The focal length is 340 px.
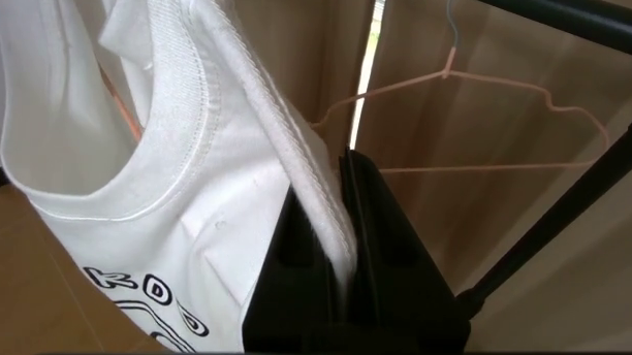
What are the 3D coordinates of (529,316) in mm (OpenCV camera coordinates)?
(512, 333, 797)

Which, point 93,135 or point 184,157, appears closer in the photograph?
point 184,157

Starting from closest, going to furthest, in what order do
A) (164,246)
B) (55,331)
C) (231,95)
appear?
1. (231,95)
2. (164,246)
3. (55,331)

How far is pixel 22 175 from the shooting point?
0.660 ft

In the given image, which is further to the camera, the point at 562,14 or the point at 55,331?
the point at 55,331

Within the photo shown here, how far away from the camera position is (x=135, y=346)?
1056 mm

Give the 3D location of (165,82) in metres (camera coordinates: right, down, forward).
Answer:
(-0.065, -0.042, 0.143)

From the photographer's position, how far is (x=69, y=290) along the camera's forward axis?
114.8cm

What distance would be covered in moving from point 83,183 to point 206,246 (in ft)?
0.403

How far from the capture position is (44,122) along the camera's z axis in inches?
8.44

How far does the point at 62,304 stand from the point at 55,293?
0.186ft

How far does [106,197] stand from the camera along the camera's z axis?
18.2 cm

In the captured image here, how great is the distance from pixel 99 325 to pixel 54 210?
1.149 metres

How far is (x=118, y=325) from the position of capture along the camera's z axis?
1.088 metres

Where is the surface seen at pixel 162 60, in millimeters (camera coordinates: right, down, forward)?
(-65, -50, 138)

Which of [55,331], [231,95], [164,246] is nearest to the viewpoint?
[231,95]

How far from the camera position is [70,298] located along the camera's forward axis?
1.130 m

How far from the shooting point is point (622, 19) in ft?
0.717

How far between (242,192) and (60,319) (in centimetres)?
132.7

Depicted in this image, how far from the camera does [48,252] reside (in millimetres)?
1231

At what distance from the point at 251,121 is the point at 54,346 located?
1.336 meters

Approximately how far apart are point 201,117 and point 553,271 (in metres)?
0.796
